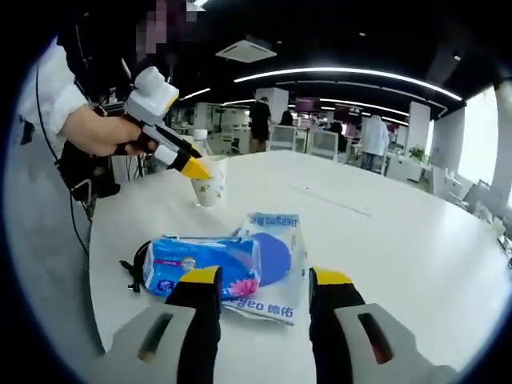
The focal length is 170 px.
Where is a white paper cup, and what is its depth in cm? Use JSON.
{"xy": [210, 191], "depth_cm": 28.0}
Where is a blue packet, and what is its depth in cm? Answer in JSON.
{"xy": [173, 255], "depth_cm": 17.0}
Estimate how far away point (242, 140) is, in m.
4.352
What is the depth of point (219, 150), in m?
4.858
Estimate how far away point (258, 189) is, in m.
0.502
